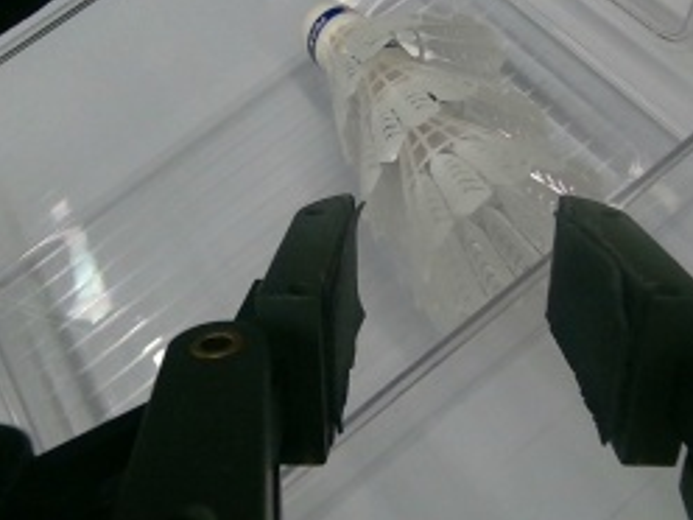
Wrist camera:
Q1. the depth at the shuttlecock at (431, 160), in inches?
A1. Approximately 7 in.

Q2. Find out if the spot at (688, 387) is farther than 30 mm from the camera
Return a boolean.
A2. true

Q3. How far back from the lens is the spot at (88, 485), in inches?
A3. That's 3 in.

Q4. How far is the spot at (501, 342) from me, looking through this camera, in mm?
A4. Its depth is about 200 mm.

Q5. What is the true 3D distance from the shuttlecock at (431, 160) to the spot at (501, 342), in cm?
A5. approx 7 cm

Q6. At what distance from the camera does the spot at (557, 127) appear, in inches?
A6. Roughly 9 in from the viewpoint.

